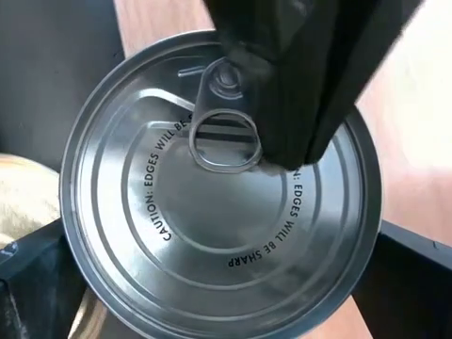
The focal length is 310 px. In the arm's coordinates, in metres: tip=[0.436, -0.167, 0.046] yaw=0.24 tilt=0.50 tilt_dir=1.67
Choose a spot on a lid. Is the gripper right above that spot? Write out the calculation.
Lid: pixel (222, 255)
Where the gripper would land: (220, 222)
Gap right in the picture ~ -0.005 m
Gap up in the picture ~ -0.007 m
Picture right, in the arm's axes = (cos(yaw), sin(yaw)) = (cos(0.24), sin(0.24)) = (0.971, 0.238)
Picture up, in the arm's axes = (-sin(yaw), cos(yaw)) = (-0.238, 0.971)
Move = gap right * picture right + gap up * picture up = -0.005 * (0.971, 0.238) + (-0.007) * (-0.238, 0.971) = (-0.003, -0.008) m
Target = tip + move = (0.436, -0.167) + (-0.003, -0.008) = (0.433, -0.175) m
Distance to move = sqrt((-0.003)**2 + (-0.008)**2) = 0.009 m
Lined up (within 0.02 m)? 0.009 < 0.02, so yes
